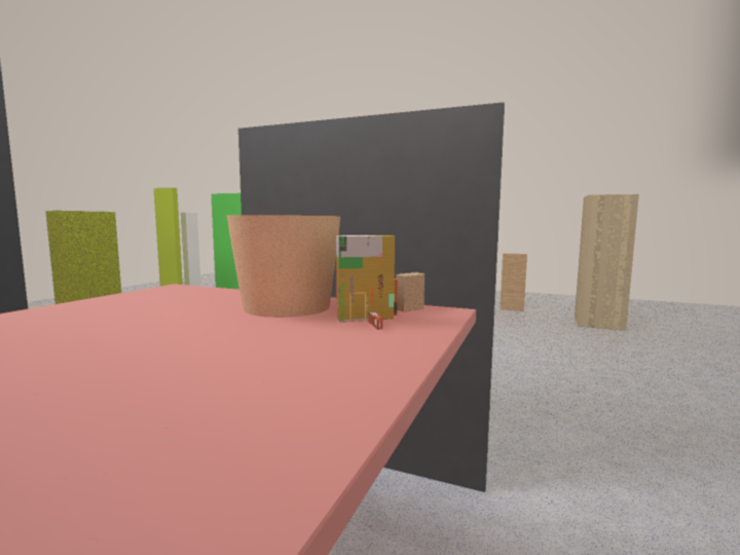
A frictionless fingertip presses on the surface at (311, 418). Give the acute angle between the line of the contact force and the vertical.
0 degrees
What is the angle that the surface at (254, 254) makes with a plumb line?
7 degrees
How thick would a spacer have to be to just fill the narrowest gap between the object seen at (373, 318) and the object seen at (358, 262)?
0.018 m
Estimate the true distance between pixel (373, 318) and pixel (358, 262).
0.110 m
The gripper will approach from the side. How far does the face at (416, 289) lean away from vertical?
0 degrees
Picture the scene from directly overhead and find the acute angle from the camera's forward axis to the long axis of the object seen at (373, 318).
17 degrees
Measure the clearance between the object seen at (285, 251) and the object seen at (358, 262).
0.049 m
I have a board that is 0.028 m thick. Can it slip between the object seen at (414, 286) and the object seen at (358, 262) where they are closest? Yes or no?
yes
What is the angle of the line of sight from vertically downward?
82 degrees
